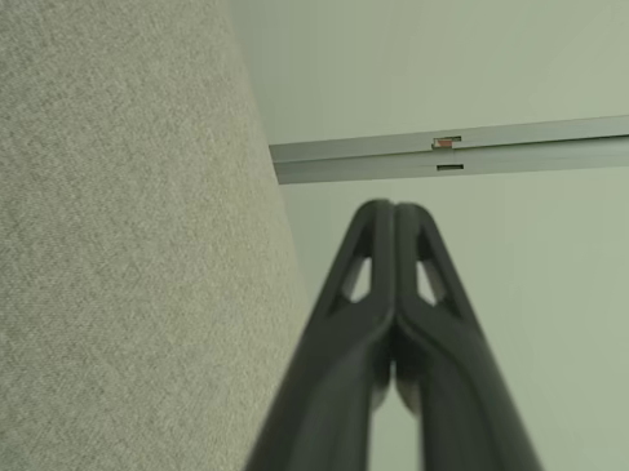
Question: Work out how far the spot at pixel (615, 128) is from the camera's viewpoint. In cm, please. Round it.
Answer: In camera coordinates, the spot at pixel (615, 128) has a depth of 63cm.

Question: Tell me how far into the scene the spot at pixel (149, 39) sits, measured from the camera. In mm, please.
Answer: In this image, the depth of the spot at pixel (149, 39) is roughly 245mm.

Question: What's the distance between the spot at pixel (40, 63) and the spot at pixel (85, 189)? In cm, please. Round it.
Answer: Measured point to point, the spot at pixel (40, 63) and the spot at pixel (85, 189) are 4cm apart.

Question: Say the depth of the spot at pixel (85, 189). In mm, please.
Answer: In this image, the depth of the spot at pixel (85, 189) is roughly 207mm.

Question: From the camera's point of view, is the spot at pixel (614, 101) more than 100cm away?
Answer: no

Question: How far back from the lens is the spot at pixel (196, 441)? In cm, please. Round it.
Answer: From where the picture was taken, the spot at pixel (196, 441) is about 27cm away.

